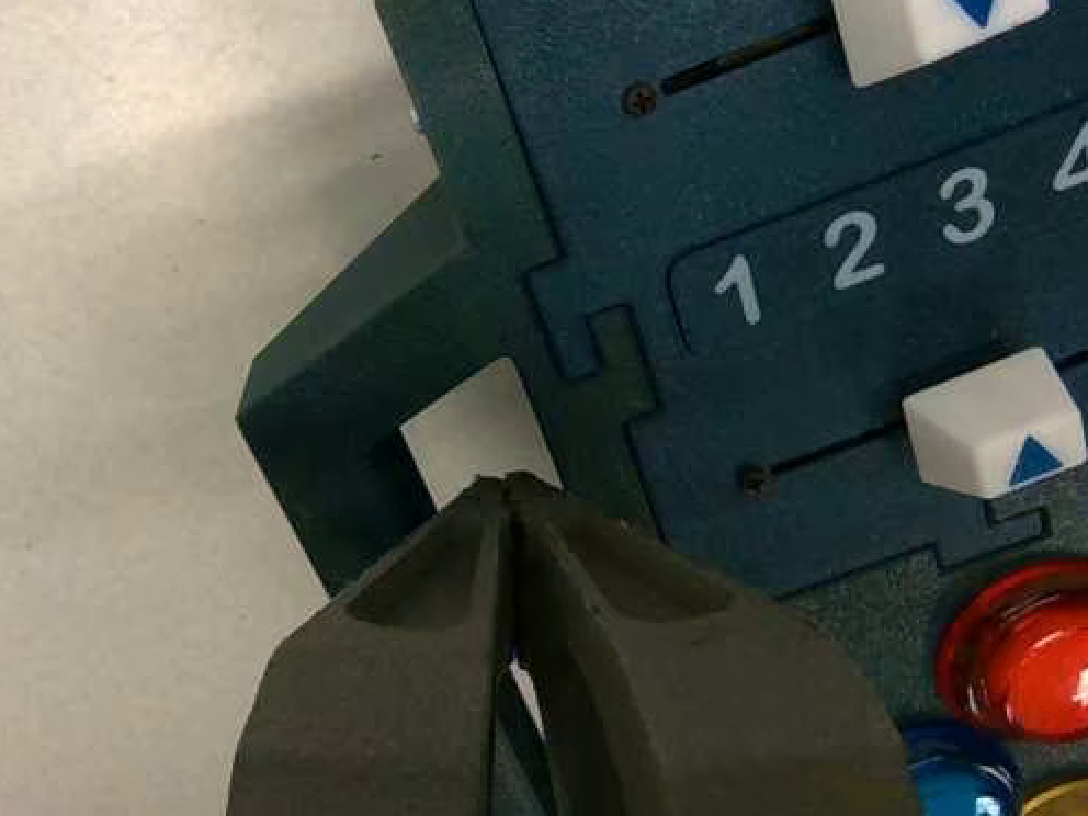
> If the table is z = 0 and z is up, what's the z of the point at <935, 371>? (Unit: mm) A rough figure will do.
About 88 millimeters
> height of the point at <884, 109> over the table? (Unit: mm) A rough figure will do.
About 89 millimeters
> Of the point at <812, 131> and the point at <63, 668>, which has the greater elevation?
The point at <812, 131>
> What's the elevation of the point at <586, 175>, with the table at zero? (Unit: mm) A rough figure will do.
About 89 millimeters
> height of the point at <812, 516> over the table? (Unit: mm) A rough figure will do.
About 88 millimeters
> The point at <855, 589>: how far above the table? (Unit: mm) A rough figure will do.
About 88 millimeters
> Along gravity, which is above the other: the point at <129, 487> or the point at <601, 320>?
The point at <601, 320>
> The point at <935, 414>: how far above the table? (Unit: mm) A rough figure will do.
About 96 millimeters
